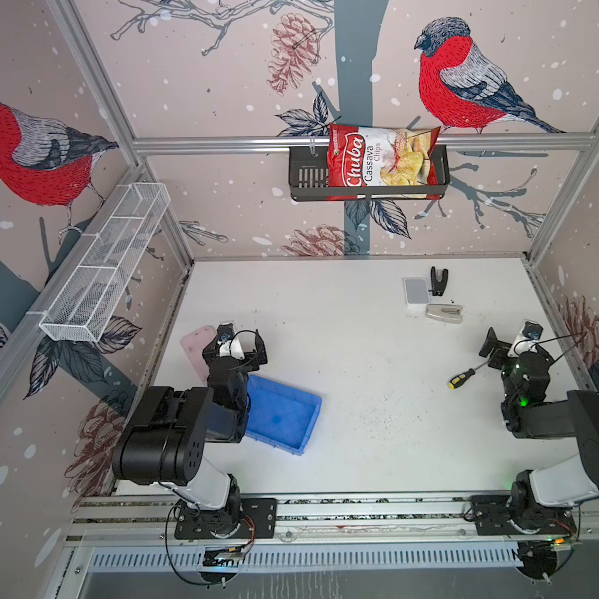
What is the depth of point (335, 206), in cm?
113.1
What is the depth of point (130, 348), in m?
0.97
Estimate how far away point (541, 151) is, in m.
0.99
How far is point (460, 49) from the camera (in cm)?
81.5
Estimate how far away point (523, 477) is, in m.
0.68
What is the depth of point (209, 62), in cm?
82.1
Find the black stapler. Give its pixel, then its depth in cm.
(438, 286), 113.4 cm
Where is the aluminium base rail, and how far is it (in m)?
(365, 532), 0.735 m
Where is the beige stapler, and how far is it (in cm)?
(449, 313), 106.2 cm
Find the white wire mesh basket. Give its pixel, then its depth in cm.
(107, 255), 80.8 cm
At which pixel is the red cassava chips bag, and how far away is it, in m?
(359, 155), 0.892 m
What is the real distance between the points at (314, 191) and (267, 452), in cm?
64.5
